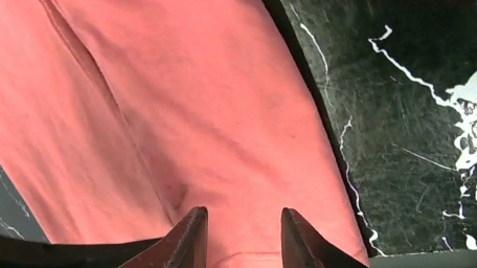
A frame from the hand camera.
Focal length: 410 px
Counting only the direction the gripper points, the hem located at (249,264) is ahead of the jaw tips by 42 millimetres.
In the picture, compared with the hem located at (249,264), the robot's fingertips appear higher.
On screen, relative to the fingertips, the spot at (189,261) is lower.
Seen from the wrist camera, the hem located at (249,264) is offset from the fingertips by 3 millimetres to the right.
